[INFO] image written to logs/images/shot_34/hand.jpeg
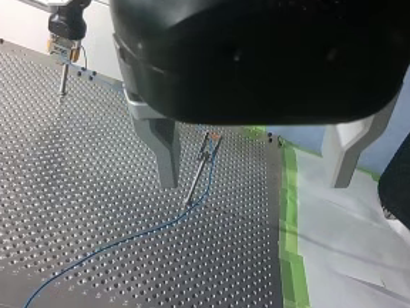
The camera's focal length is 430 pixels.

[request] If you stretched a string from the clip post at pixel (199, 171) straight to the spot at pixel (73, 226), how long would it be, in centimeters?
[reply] 24.4 centimetres.
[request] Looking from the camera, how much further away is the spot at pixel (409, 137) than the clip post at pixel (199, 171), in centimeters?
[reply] 26.2 centimetres.
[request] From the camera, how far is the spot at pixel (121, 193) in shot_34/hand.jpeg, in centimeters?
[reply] 82.0 centimetres.
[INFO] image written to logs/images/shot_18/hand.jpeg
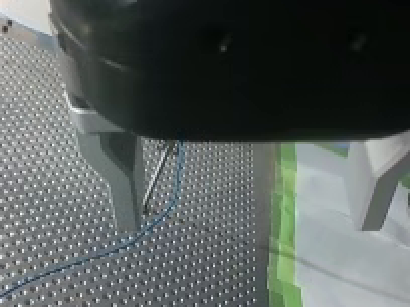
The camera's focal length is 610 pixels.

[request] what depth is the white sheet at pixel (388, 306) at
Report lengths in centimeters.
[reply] 90.6 centimetres.
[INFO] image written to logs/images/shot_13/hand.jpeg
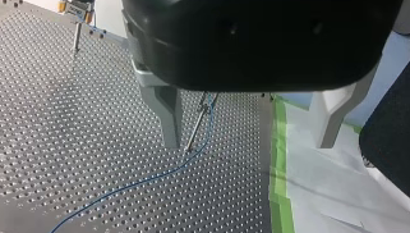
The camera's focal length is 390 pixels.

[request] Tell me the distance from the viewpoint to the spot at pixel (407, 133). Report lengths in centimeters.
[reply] 102.9 centimetres.
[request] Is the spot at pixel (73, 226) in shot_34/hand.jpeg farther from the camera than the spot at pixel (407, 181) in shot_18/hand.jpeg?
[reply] No.
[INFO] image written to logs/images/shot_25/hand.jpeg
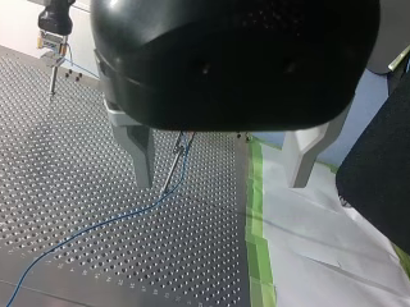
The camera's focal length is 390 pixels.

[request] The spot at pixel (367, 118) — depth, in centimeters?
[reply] 144.8 centimetres.
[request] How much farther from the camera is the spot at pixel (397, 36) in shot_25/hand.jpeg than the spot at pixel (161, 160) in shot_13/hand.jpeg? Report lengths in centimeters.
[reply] 68.0 centimetres.
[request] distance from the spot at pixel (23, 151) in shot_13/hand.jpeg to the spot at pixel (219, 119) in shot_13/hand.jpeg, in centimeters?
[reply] 46.2 centimetres.
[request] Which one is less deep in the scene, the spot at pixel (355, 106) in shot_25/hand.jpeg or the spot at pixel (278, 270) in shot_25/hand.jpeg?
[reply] The spot at pixel (278, 270) in shot_25/hand.jpeg.
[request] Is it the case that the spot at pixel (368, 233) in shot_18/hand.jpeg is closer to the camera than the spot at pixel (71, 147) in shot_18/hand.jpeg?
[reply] No.
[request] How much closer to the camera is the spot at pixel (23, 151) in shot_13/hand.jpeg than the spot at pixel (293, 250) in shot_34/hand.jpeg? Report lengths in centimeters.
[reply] 14.0 centimetres.
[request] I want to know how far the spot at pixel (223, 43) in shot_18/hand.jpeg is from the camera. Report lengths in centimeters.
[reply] 8.4 centimetres.
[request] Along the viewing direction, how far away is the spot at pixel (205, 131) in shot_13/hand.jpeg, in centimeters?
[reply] 93.2 centimetres.
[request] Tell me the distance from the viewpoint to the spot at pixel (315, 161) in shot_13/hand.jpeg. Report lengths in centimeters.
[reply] 100.1 centimetres.
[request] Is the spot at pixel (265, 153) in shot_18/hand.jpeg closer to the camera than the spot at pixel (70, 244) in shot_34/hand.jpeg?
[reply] No.
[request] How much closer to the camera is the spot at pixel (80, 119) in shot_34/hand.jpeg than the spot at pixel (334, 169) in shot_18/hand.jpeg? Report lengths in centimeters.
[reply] 20.2 centimetres.
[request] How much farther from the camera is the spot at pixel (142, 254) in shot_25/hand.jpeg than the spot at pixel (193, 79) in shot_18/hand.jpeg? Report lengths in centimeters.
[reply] 60.7 centimetres.
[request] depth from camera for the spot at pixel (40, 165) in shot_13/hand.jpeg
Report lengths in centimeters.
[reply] 69.3 centimetres.
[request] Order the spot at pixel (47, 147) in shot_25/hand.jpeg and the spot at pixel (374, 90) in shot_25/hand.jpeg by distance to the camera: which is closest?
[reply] The spot at pixel (47, 147) in shot_25/hand.jpeg.
